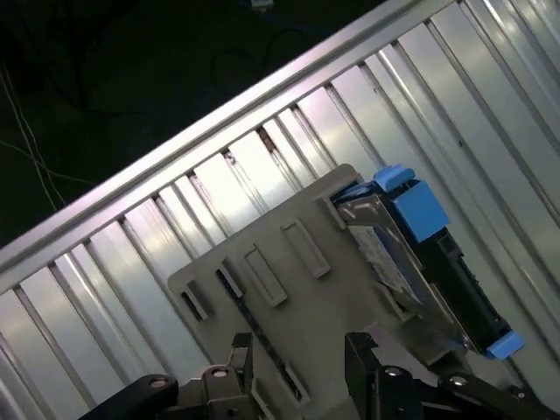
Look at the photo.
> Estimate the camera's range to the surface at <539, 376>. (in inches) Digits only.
13.0
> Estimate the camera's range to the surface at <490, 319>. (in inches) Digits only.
7.0
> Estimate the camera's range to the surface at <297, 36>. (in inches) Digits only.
45.4
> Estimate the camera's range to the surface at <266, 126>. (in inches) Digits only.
13.1
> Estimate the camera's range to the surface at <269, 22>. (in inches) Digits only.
45.4
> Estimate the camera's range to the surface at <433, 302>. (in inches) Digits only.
7.6
